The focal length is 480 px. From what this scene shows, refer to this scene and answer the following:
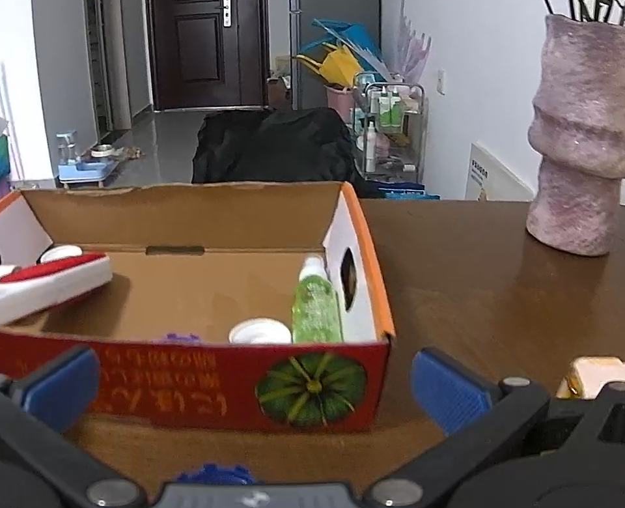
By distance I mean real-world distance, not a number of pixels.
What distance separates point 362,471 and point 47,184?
287.8cm

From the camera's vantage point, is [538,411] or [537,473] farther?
[538,411]

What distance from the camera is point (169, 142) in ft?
11.528

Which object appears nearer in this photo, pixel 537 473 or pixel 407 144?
pixel 537 473

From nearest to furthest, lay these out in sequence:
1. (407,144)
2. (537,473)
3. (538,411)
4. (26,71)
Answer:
1. (537,473)
2. (538,411)
3. (407,144)
4. (26,71)

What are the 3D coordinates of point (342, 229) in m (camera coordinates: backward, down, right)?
(-0.400, -0.020, 0.025)

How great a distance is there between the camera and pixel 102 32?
3305 millimetres

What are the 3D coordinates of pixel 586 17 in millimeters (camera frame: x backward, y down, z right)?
(-359, -213, 263)

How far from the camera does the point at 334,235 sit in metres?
0.426

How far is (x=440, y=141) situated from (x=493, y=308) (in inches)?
59.41

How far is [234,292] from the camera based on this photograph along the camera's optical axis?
0.398 meters

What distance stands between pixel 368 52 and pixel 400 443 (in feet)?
7.180

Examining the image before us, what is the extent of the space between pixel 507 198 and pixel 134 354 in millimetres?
1156

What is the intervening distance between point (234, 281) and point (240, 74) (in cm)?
442.1

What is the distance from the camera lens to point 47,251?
17.02 inches

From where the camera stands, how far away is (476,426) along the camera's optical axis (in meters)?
0.076

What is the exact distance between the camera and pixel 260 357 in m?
0.235

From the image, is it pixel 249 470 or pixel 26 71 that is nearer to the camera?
pixel 249 470

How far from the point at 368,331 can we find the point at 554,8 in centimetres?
98.0

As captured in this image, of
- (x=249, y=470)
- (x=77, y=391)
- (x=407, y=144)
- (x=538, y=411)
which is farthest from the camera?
(x=407, y=144)

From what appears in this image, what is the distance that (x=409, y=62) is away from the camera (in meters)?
2.142

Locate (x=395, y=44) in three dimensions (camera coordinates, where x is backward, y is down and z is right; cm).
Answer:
(-239.1, -110.4, 46.4)

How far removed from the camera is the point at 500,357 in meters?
0.331
